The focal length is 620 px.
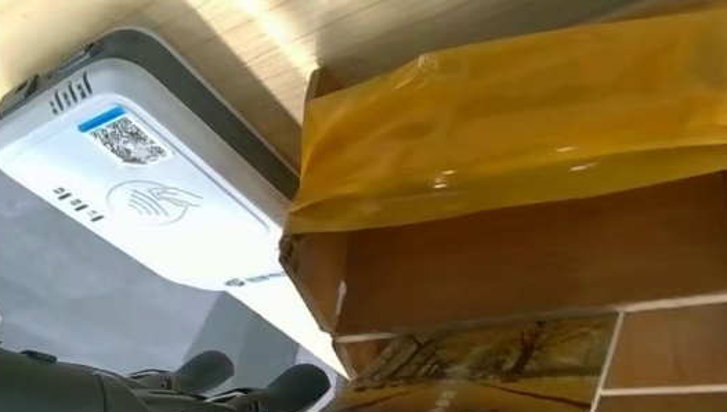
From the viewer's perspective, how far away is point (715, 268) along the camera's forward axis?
13.8cm

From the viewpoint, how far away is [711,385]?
0.15 m

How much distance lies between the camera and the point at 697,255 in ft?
0.47

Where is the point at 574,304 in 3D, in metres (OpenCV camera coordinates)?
(0.048, 0.023, 0.149)

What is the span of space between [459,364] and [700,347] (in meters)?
0.06

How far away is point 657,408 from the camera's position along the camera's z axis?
0.18 metres

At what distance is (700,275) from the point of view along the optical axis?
0.456ft

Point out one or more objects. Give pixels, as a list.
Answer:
- room key card (484, 380)
- white card reader (138, 187)

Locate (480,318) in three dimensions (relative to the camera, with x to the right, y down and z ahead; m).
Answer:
(0.029, 0.029, 0.160)

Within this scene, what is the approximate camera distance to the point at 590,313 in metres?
0.15

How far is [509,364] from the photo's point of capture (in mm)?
142

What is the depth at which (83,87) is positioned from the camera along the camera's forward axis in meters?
0.19

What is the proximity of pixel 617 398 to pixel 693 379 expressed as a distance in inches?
1.42

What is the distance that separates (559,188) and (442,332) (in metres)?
0.05
